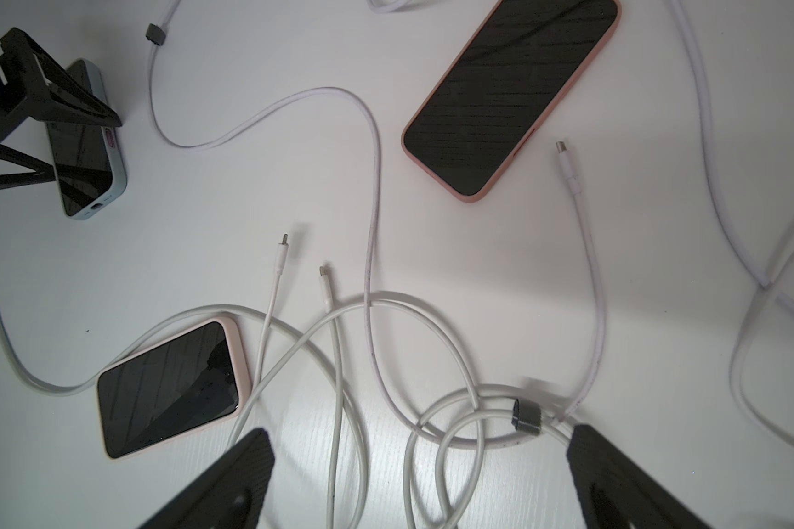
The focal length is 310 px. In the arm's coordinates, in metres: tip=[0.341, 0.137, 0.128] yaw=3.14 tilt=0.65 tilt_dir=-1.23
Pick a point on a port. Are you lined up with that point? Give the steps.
Port: at (96, 205)
Going straight down, the gripper lands at: (468, 380)
Offset right in the image ≈ -0.368 m
Offset up in the image ≈ 0.139 m
Image right, in the arm's axes = (cos(yaw), sin(yaw)) = (cos(3.14), sin(3.14)) = (-1.000, 0.002)
Image up, in the arm's axes = (-sin(yaw), cos(yaw)) = (-0.002, -1.000)
Move = offset right × image right + offset up × image up = -0.368 × (-1.000, 0.002) + 0.139 × (-0.002, -1.000) = (0.368, -0.140) m
Target = tip + move = (0.341, 0.137) + (0.368, -0.140) = (0.709, -0.003) m
Distance to move = √(0.368² + (-0.140)²) = 0.394 m
Lined up (within 0.02 m)? 0.394 ≥ 0.02, so no
